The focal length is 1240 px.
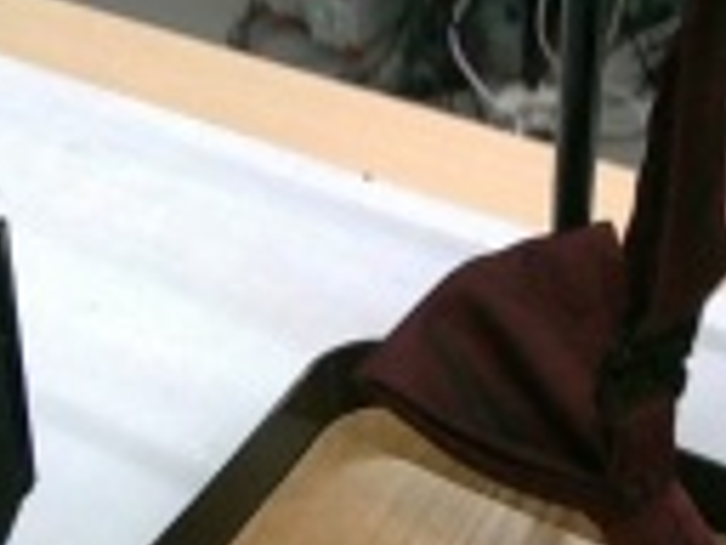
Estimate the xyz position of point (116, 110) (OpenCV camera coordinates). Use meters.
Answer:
(-0.085, -0.056, 0.428)

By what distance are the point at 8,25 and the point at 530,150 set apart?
0.23 m

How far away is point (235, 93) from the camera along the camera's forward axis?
0.47 m

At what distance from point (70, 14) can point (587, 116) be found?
0.36 m

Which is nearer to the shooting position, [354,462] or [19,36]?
[354,462]

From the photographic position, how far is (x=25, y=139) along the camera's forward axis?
1.372 ft

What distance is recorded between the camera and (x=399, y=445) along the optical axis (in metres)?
0.29

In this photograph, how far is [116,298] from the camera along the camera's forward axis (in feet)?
1.15

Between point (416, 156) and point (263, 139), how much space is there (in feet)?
0.18

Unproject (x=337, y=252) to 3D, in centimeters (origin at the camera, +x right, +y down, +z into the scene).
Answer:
(-0.7, -0.6, 36.4)

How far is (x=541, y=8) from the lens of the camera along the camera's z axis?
161.0 centimetres

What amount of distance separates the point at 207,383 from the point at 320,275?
0.167 ft

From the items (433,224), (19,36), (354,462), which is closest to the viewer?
(354,462)

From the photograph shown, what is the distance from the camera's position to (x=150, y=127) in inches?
16.48

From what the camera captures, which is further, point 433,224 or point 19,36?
point 19,36

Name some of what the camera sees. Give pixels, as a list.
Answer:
- bow tie [626, 496]

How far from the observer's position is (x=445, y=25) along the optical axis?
1643 millimetres

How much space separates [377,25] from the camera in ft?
5.58
